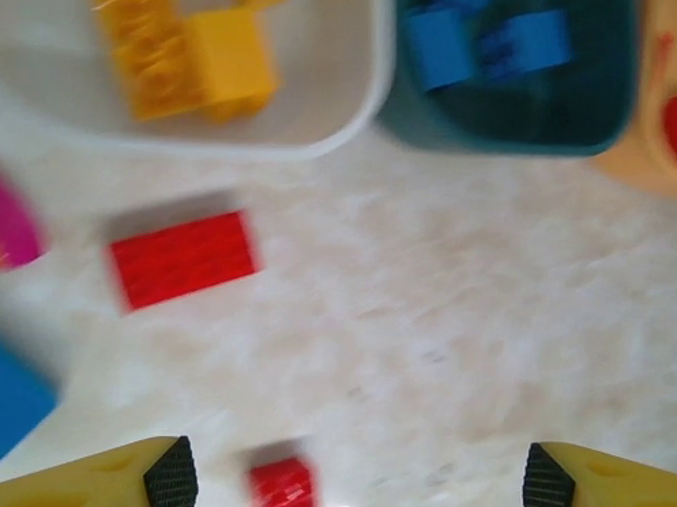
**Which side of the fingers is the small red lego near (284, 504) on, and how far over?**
left by 0.037 metres

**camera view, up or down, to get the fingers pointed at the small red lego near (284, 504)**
down

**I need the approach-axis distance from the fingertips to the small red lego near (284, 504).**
0.117 metres

